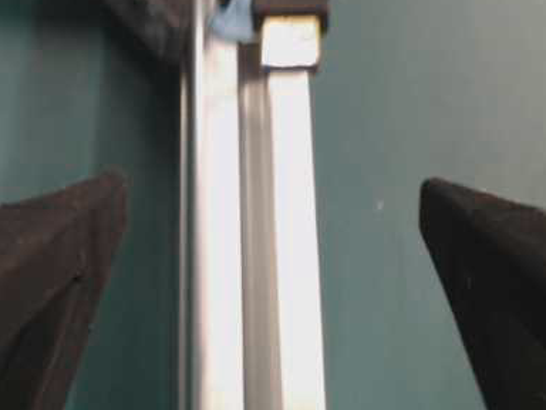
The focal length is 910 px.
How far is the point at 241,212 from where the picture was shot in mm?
216

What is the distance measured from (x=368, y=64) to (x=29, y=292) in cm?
18.1

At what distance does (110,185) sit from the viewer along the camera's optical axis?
0.485 feet

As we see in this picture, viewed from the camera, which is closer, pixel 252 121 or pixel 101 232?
pixel 101 232

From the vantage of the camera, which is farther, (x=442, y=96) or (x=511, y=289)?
(x=442, y=96)

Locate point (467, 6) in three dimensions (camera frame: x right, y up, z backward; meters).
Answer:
(0.062, 0.064, -0.289)

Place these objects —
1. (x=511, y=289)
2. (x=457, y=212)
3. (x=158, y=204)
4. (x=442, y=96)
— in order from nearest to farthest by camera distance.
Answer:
1. (x=511, y=289)
2. (x=457, y=212)
3. (x=158, y=204)
4. (x=442, y=96)

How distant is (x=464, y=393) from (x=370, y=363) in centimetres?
2.6

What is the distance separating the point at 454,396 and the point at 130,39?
13.1 cm

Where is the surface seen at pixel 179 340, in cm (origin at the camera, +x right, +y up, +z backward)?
(-2.2, -3.2, -21.7)

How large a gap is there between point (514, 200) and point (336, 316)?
6.8cm

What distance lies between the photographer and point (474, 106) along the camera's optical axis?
275mm

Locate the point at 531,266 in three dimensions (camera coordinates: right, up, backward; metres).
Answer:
(0.031, -0.008, -0.112)

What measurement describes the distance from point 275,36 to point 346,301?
0.272ft

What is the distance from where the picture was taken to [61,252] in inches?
4.47

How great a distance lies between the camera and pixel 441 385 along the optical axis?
239 mm

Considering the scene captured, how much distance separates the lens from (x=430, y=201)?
15.5 centimetres

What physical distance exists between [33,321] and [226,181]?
111 millimetres

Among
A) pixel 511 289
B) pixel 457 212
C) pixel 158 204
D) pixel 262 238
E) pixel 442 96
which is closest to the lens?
pixel 511 289

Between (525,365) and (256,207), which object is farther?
(256,207)

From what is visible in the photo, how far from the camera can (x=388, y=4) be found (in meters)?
0.282

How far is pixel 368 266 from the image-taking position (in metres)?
0.247

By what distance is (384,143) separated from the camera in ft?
0.861
